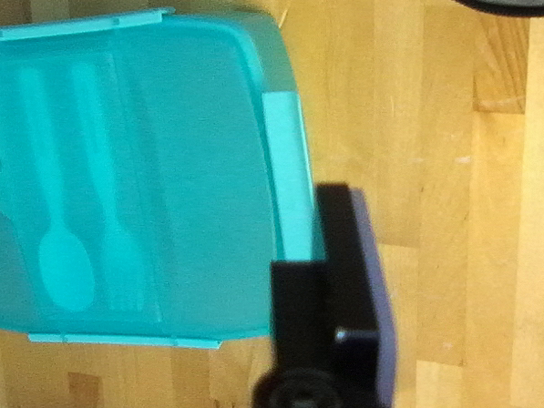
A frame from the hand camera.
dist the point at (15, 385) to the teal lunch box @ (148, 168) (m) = 0.311
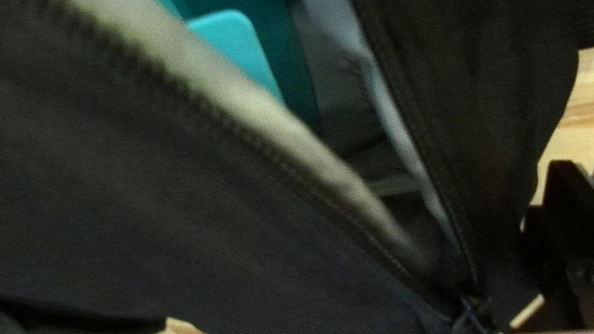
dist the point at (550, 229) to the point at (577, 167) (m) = 0.020
